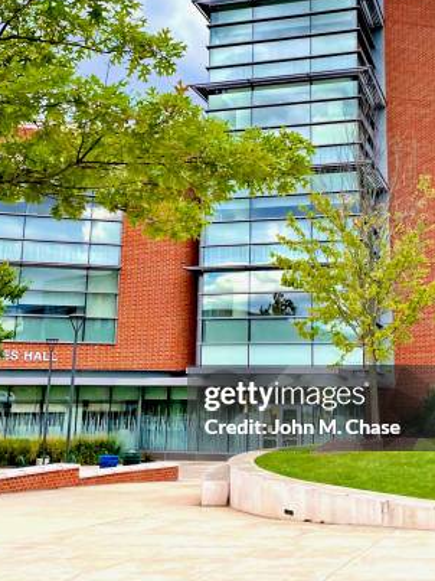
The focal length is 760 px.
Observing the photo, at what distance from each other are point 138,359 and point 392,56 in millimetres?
21675

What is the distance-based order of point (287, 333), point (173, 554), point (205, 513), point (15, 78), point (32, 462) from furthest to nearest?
1. point (287, 333)
2. point (32, 462)
3. point (205, 513)
4. point (173, 554)
5. point (15, 78)

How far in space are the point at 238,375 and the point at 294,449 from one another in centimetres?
1476

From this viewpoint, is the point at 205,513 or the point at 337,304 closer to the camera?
the point at 205,513

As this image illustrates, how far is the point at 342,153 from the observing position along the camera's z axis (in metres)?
37.2

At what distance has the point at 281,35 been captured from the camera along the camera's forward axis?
40397 mm

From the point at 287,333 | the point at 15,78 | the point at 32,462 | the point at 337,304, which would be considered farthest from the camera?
the point at 287,333

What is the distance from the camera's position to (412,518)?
40.1 feet

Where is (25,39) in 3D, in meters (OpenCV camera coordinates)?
(-1.68, -2.18, 6.54)

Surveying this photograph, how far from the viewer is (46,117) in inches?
233

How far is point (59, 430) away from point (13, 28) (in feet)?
111

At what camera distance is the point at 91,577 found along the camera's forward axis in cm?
808

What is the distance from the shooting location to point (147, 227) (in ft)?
25.1

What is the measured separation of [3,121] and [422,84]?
3899 centimetres

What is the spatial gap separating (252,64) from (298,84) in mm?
2847

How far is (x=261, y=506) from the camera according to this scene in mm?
14790

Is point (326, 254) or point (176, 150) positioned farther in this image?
point (326, 254)

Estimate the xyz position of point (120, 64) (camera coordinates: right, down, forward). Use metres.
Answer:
(-0.93, -2.15, 7.15)

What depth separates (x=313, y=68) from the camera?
39.4 meters

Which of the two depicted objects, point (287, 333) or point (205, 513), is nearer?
point (205, 513)

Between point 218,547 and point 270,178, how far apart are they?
5627 mm

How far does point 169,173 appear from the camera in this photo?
6462 millimetres

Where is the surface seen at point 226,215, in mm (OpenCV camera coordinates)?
(485, -3890, 39252)
